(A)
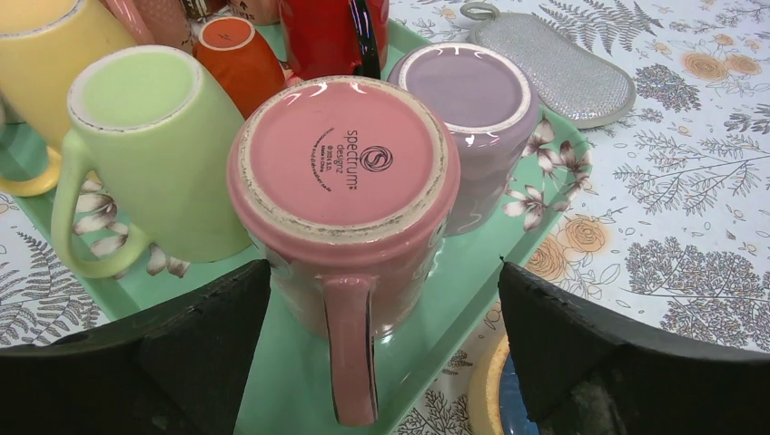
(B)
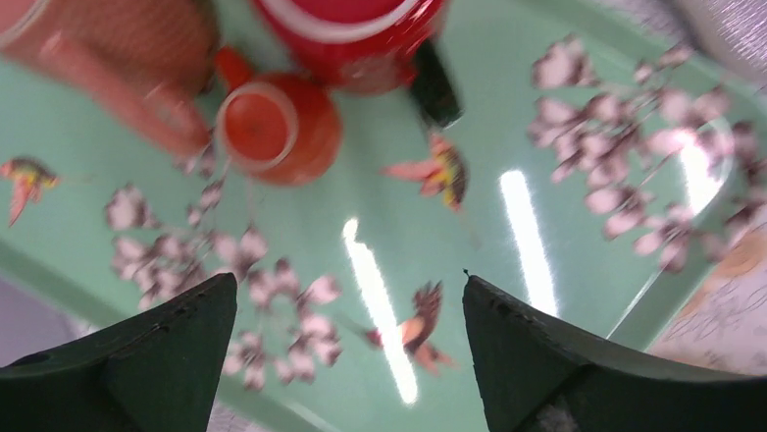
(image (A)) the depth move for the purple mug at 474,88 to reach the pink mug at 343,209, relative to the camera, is closer
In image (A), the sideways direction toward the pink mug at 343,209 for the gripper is left.
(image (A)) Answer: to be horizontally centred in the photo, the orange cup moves right.
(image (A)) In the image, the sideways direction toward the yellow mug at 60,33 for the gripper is left.
